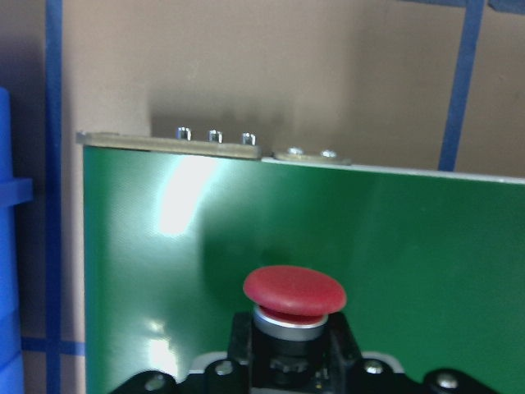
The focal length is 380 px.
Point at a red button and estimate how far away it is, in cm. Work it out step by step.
Position in the image: (294, 292)
Edges: (244, 286), (345, 296)
Span in the image = √((345 - 244)² + (296 - 286)²) = 101 px
Real span ≈ 4.1 cm
Depth = focal length · real span / span in the image = 380 · 4.1 / 101 = 15.4 cm
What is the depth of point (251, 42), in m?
0.224
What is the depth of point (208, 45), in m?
0.226
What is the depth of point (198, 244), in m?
0.174
